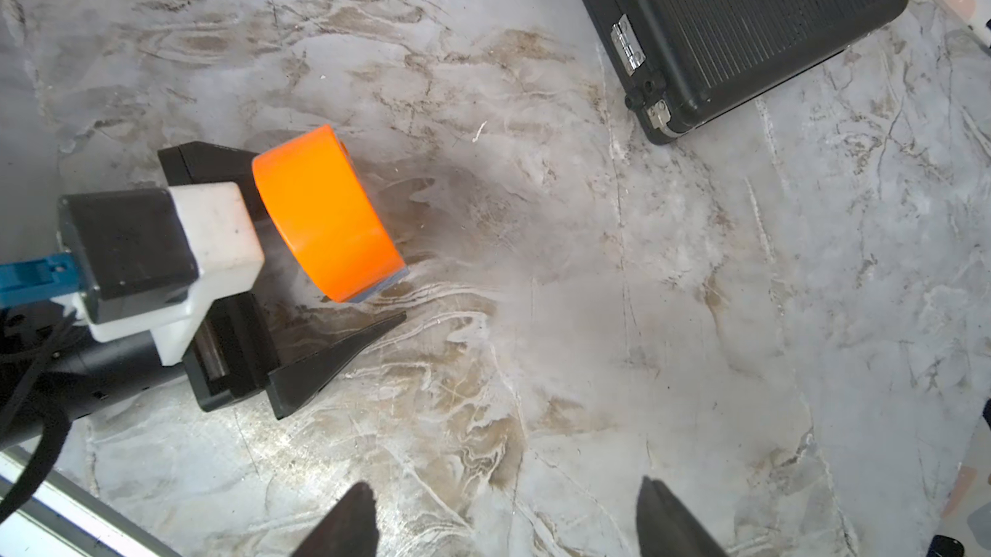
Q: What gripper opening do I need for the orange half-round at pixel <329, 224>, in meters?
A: Something like 0.033 meters.
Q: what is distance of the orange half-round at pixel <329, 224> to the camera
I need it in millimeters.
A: The camera is 154 millimeters from the orange half-round at pixel <329, 224>.
